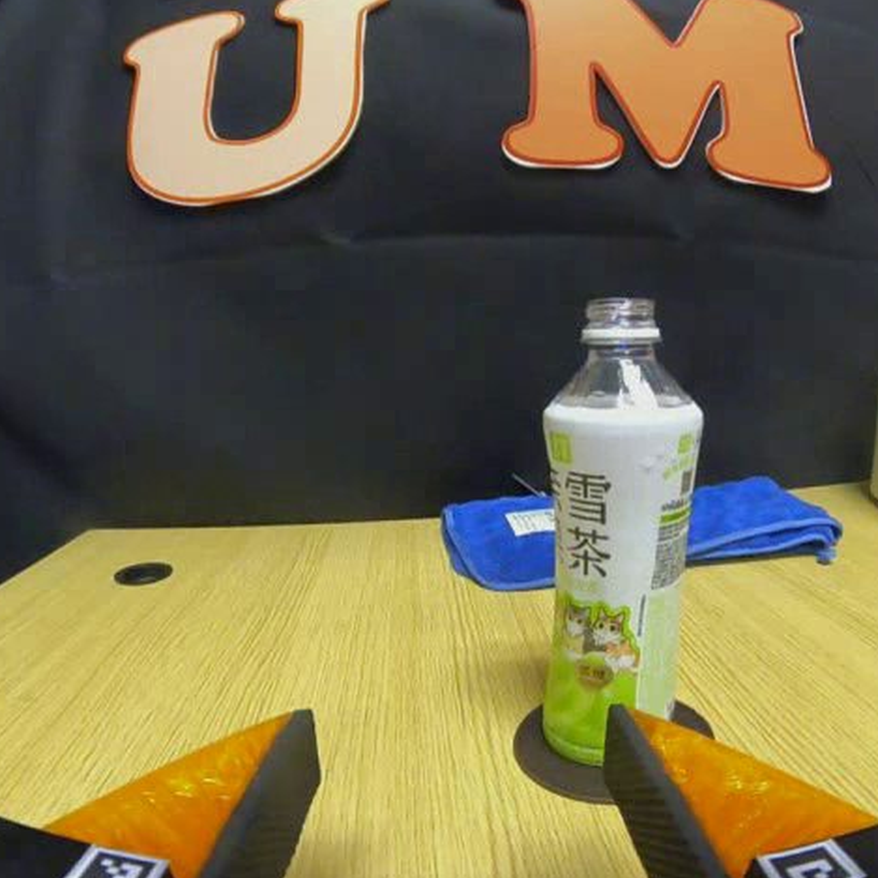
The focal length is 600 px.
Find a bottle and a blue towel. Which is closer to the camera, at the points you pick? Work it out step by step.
Bottle: pixel (626, 420), depth ~ 17.6 cm
Blue towel: pixel (749, 523), depth ~ 43.2 cm
Comparison: 17.6 < 43.2
Closer: bottle
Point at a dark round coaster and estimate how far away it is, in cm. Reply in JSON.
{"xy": [575, 779], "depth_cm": 20.4}
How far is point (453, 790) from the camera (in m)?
0.20
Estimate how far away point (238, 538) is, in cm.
52.5
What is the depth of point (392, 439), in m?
0.54
